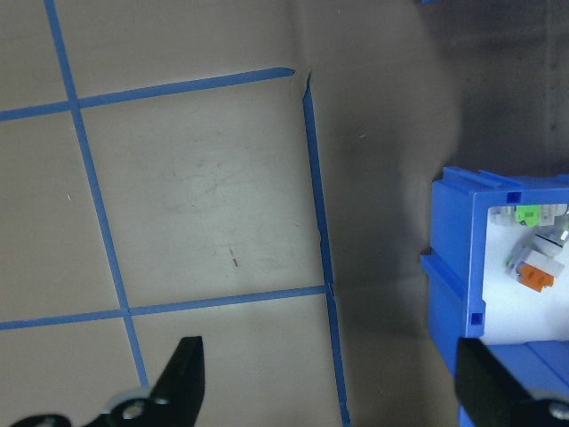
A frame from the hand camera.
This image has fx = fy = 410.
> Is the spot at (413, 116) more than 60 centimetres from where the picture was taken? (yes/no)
No.
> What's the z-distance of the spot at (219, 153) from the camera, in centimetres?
43.5 centimetres.
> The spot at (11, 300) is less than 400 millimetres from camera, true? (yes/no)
No.
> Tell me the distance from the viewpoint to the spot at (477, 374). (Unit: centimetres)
12.2 centimetres.
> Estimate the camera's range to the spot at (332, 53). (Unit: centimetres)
40.6 centimetres.
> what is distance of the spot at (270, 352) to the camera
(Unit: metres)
0.489 metres.
